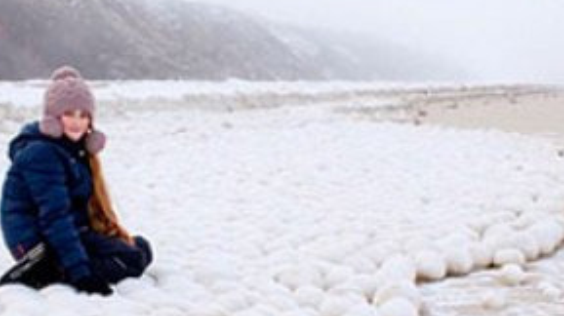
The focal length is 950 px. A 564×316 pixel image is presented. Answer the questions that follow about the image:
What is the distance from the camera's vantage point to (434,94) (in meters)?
24.7

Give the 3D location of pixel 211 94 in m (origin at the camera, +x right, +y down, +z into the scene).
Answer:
(-1.25, -1.12, 16.95)

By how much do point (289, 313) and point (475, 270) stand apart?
5.09 ft

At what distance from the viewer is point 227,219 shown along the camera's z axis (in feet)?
18.9

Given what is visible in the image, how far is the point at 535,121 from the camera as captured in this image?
1529 cm

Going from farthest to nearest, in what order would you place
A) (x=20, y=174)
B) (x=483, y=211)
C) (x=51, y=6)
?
(x=51, y=6) → (x=483, y=211) → (x=20, y=174)

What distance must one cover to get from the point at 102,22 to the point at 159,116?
27.7 meters

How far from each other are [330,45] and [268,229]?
6815 centimetres

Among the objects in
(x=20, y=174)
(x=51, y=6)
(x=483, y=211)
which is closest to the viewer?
(x=20, y=174)

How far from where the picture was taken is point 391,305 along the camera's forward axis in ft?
12.3

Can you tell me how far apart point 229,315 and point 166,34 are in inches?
1730

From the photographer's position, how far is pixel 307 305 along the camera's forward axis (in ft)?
12.8

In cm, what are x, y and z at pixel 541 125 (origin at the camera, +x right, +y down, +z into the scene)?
(381, -46, 1446)

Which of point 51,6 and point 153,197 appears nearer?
point 153,197

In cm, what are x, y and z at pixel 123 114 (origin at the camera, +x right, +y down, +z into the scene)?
(-220, -61, 1321)

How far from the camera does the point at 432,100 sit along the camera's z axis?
21.7 meters

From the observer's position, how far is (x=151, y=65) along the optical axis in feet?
128

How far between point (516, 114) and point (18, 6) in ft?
75.4

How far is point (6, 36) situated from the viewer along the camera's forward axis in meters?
31.9

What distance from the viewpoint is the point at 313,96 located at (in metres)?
20.1

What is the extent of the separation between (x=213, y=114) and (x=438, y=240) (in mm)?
9754
